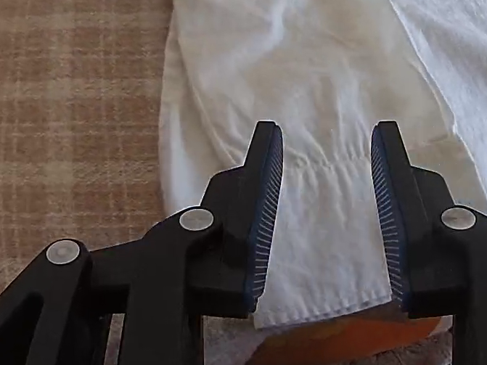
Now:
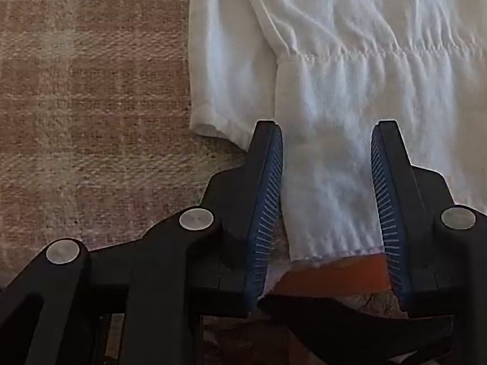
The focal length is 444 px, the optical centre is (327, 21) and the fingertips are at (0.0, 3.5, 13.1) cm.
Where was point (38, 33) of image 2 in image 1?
[42, 163]
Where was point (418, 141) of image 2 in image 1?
[347, 233]
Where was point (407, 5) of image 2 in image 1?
[332, 125]
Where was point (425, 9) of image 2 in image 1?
[348, 127]
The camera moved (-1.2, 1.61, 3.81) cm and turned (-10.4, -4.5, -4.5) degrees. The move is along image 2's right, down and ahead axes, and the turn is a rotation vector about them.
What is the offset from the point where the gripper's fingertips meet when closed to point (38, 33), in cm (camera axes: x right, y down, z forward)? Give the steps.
Match in image 1: (42, 163)
Lens distortion: too large to triangulate
Estimated depth: about 11.6 cm
Right of the camera: about -8.9 cm
Down from the camera: about 0.3 cm
Offset = (right, down, depth) - fingertips = (-8.9, 0.3, 11.6) - (0.0, 3.5, 13.1) = (-8.9, -3.2, -1.5) cm
Would closing now pinch that exact spot? no
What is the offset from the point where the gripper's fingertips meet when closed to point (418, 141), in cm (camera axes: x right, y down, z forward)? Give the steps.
Match in image 1: (347, 233)
Lens distortion: noticeable, but triangulation still works here
Corrected for the turn = (347, 233) rotated by (10.4, 4.5, 4.5) degrees = (367, 144)
Parallax in x = 367 - 418 = -51 px
Pixels from centre = 367 - 327 = 40 px
Depth = (focal length * move right - pixels from centre * move ahead) / parallax = (444 * (-1.2) - 40 * 3.81) / (-51) = (-532.8 - 152.4) / (-51) = -685.2 / (-51) = 13.4 cm
Right of the camera = (x - centre x) * depth / focal length = (418 - 327) * 13.4 / 444 = 2.7 cm
Down from the camera = (y - centre y) * depth / focal length = (141 - 21) * 13.4 / 444 = 3.6 cm
Offset = (right, down, depth) - fingertips = (2.7, 3.6, 13.4) - (0.0, 3.5, 13.1) = (2.7, 0.1, 0.3) cm
Would closing now pinch that exact spot? maybe
